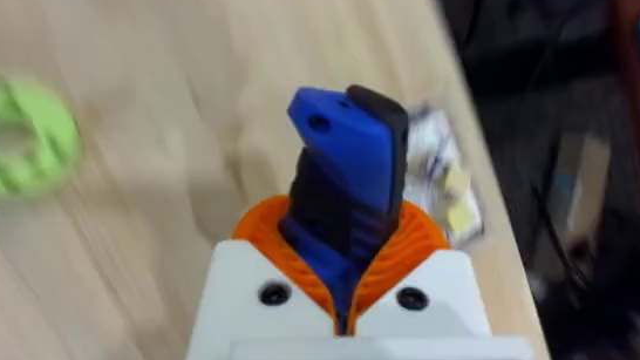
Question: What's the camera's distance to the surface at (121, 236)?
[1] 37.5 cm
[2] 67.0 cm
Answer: [1]

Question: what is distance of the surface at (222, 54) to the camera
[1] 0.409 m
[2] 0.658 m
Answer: [1]

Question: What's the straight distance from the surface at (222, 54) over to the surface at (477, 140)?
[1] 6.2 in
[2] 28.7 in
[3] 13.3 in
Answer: [3]

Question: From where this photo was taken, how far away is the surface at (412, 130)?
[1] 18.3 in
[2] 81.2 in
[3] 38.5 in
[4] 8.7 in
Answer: [1]

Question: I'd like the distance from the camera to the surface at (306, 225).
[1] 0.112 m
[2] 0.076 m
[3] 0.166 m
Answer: [3]

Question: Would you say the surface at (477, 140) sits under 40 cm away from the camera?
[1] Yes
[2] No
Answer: [2]

